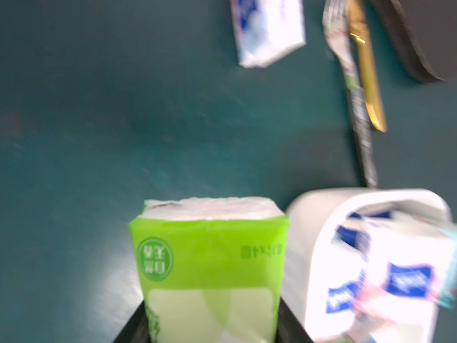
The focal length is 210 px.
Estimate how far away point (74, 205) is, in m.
0.165
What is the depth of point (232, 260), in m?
0.064
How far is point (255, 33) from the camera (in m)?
0.152
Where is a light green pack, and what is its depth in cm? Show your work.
Pixel: (209, 246)
Edges: (142, 288), (280, 286)
Apparent size = √((280 − 142)² + (288 − 286)²) = 138 px
Real size ≈ 4.3 cm
Distance = focal length × real size / apparent size = 210 × 4.3 / 138 = 6.5 cm
